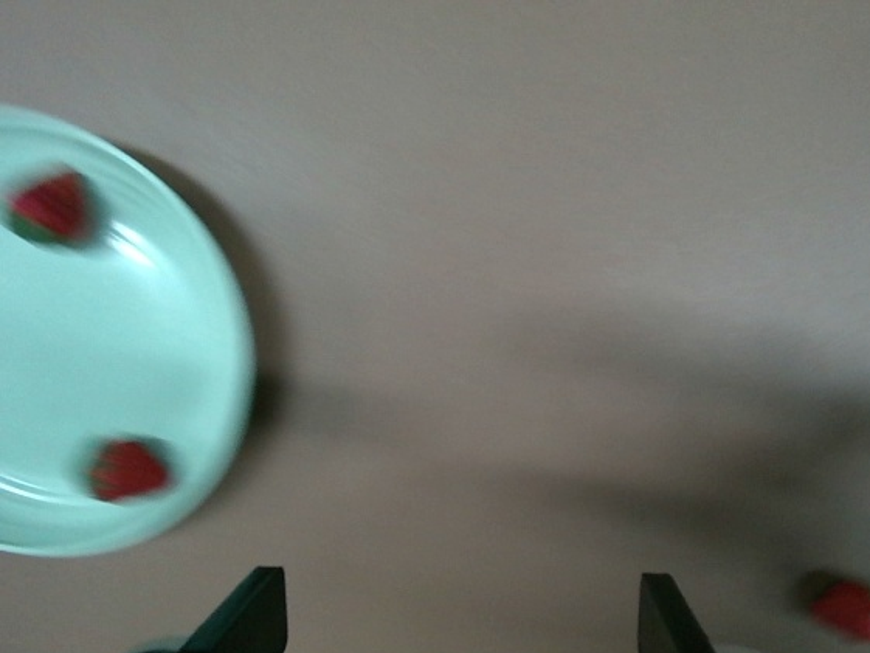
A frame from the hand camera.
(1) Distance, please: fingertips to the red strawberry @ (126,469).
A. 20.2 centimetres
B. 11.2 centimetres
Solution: A
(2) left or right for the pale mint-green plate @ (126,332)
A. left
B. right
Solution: A
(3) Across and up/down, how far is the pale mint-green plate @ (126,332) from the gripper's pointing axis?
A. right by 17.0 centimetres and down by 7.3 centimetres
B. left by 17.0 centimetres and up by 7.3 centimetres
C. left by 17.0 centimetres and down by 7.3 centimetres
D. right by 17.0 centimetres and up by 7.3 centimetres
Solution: B
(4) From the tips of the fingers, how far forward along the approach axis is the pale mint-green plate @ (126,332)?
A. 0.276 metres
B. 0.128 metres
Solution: B
